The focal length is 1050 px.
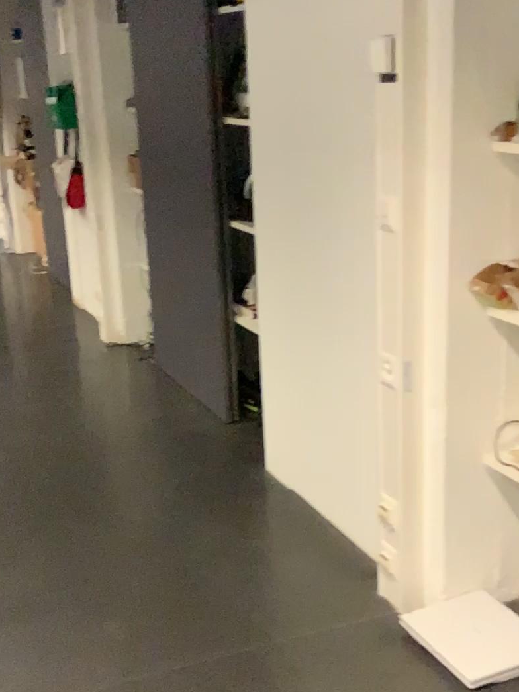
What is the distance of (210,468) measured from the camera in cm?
399

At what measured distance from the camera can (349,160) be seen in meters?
3.12

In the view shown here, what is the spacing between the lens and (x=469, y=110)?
2540 mm

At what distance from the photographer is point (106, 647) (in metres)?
2.79

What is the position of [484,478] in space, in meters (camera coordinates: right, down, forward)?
(0.59, 0.35, 2.80)

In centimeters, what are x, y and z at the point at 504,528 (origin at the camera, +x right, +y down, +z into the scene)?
(66, 49, 286)

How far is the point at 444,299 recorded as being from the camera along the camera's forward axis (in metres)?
2.67

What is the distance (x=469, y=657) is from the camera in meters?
2.61

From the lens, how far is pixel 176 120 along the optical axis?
178 inches

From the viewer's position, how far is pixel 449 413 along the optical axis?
8.99 ft

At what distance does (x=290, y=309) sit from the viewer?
3.48 m

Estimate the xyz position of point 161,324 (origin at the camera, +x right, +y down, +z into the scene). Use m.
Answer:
(-0.46, -0.10, 4.98)

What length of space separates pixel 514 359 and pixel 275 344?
102cm

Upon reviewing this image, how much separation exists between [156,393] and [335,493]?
5.21 ft
